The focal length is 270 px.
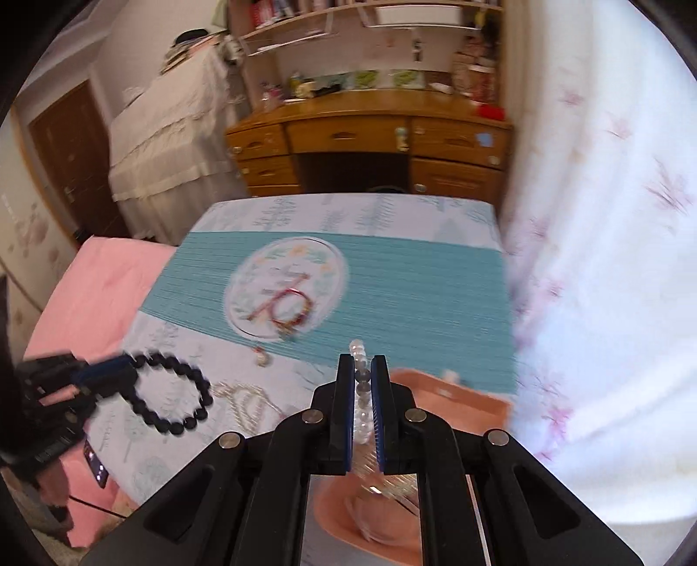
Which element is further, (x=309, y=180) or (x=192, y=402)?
(x=309, y=180)

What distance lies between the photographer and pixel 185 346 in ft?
1.15

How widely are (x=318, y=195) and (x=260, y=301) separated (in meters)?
0.28

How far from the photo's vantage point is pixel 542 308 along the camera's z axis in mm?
472

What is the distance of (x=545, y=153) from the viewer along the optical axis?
0.41 m

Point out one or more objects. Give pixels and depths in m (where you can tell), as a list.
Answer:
- pearl necklace (246, 403)
- pearl bracelet (361, 382)
- small pendant (262, 358): 0.324 m

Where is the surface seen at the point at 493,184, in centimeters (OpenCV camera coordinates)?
(48.4, -41.2, 81.6)

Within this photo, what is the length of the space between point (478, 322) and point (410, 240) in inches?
6.97

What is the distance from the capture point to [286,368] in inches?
12.31

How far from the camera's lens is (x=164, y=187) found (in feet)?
3.88

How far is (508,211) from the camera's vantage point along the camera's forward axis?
0.68 m

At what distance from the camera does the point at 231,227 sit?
0.52 meters

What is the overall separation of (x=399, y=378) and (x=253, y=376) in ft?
0.61

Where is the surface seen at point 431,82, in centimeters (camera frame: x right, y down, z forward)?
(35.5, -106.8, 96.4)

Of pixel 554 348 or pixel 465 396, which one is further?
pixel 554 348

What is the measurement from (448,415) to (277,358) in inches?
8.49

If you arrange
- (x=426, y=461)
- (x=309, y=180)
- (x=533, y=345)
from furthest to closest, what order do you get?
(x=309, y=180) > (x=533, y=345) > (x=426, y=461)

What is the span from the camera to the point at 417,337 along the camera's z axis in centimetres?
31.7
